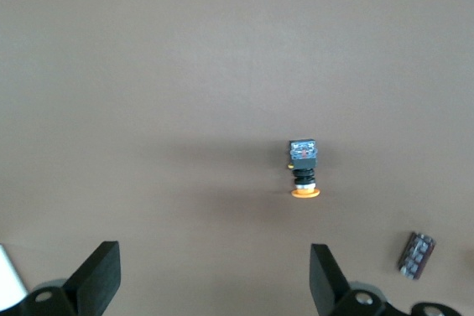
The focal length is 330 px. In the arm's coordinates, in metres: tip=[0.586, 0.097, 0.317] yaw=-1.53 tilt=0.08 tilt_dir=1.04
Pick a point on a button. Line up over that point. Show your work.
Button: at (304, 169)
Where the gripper would land: (244, 158)
Offset right in the image: about 0.085 m
Offset up in the image: about -0.013 m
Image right, in the arm's axes = (cos(yaw), sin(yaw)) = (cos(-1.53), sin(-1.53)) = (0.041, -0.999)
Image up, in the arm's axes = (-sin(yaw), cos(yaw)) = (0.999, 0.041)
Move = offset right * image right + offset up * image up = 0.085 * (0.041, -0.999) + (-0.013) * (0.999, 0.041) = (-0.010, -0.085) m
Target = tip + move = (0.586, 0.097) + (-0.010, -0.085) = (0.576, 0.012) m
Length of the move = sqrt((-0.010)^2 + (-0.085)^2) = 0.086 m
Lined up before the move (within 0.02 m)? 0.086 >= 0.02, so no
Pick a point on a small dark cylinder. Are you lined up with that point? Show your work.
Small dark cylinder: at (418, 253)
Where the gripper would land: (244, 158)
Offset right in the image: about 0.245 m
Offset up in the image: about -0.136 m
Image right, in the arm's axes = (cos(yaw), sin(yaw)) = (cos(-1.53), sin(-1.53)) = (0.041, -0.999)
Image up, in the arm's axes = (-sin(yaw), cos(yaw)) = (0.999, 0.041)
Move = offset right * image right + offset up * image up = 0.245 * (0.041, -0.999) + (-0.136) * (0.999, 0.041) = (-0.126, -0.250) m
Target = tip + move = (0.586, 0.097) + (-0.126, -0.250) = (0.460, -0.153) m
Length of the move = sqrt((-0.126)^2 + (-0.250)^2) = 0.280 m
Lined up (within 0.02 m)? 0.280 >= 0.02, so no
